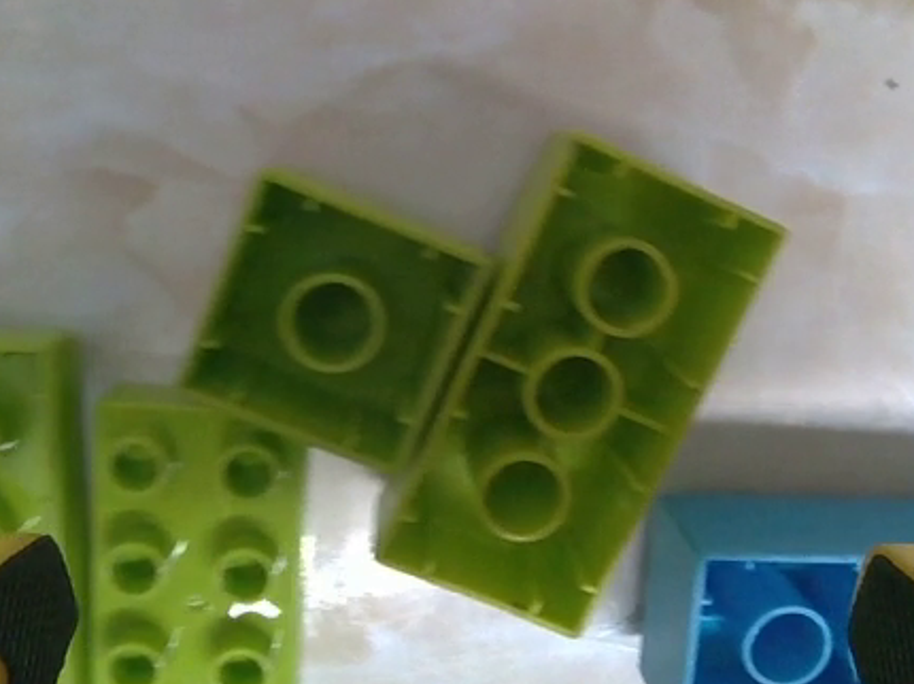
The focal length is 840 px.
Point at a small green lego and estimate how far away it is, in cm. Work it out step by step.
Location: (198, 491)
Endpoints: (94, 583), (298, 583)
Size in pixels = 298 - 94 = 204 px
Actual size ~ 3.0 cm
Depth = focal length * actual size / size in pixels = 840 * 3.0 / 204 = 12.4 cm
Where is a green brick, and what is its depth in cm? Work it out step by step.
Location: (632, 270)
Endpoints: (473, 595), (672, 176)
Size in pixels = sqrt((672 - 473)**2 + (595 - 176)**2) = 464 px
Actual size ~ 6.3 cm
Depth = focal length * actual size / size in pixels = 840 * 6.3 / 464 = 11.4 cm
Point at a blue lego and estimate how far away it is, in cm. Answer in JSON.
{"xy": [747, 661], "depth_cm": 11.9}
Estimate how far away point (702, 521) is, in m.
0.12
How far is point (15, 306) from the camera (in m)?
0.13
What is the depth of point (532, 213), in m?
0.11
